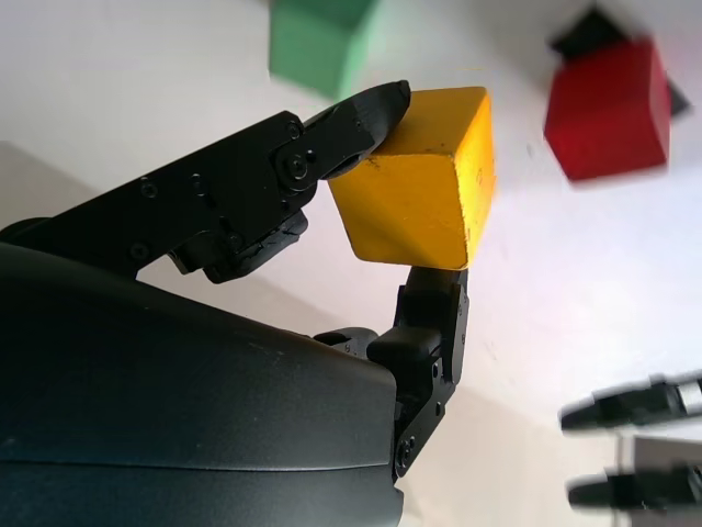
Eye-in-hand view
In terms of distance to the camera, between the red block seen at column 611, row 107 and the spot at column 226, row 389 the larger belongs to the red block seen at column 611, row 107.
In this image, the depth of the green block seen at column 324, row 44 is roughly 0.218 metres.
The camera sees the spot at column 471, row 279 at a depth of 0.462 metres.
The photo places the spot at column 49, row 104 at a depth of 0.452 metres.
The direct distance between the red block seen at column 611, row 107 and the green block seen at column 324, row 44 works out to 0.141 metres.
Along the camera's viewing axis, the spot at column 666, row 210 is 0.296 metres out.
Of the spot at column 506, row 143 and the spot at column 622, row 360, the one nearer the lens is the spot at column 506, row 143.
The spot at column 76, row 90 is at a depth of 0.412 metres.
